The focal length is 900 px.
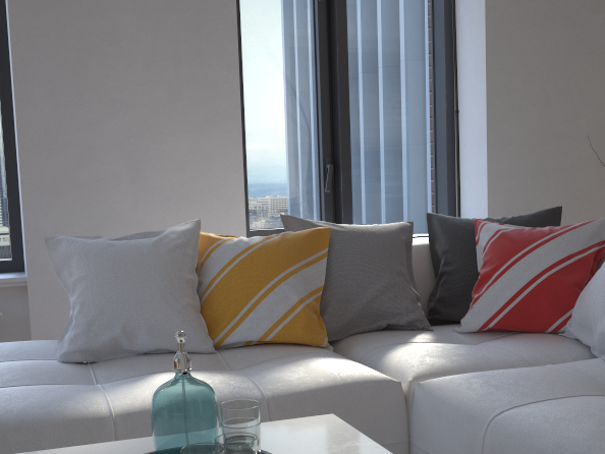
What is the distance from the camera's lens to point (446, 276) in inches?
135

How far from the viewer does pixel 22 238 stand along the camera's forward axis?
4231 mm

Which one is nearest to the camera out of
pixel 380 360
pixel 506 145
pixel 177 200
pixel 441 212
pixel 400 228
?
pixel 380 360

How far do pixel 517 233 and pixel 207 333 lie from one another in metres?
1.16

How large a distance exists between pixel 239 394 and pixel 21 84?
2.11 m

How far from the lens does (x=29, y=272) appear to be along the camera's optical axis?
398 centimetres

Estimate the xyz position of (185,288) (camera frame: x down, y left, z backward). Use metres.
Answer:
(0.21, 0.39, -3.02)

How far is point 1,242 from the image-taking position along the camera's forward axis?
4387mm

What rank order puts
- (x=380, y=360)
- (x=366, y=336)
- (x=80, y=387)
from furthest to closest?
(x=366, y=336), (x=380, y=360), (x=80, y=387)

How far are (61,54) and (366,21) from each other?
1.72 meters

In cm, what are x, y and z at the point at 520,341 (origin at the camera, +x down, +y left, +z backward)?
(38, -72, -295)

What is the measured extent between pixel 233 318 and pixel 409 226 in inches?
34.5

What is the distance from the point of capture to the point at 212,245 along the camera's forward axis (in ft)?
10.5

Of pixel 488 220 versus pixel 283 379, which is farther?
pixel 488 220

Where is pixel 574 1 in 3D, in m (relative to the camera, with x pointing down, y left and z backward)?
(-1.18, -1.44, -4.81)

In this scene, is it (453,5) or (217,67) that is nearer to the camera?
(453,5)

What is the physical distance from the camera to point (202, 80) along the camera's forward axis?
4196mm

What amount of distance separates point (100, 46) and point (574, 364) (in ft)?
8.31

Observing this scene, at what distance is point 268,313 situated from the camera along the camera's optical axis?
9.89 feet

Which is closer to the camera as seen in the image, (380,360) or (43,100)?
(380,360)

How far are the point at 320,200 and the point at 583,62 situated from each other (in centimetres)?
158

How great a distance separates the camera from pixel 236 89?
4251 millimetres

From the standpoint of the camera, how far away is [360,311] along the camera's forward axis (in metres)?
3.20
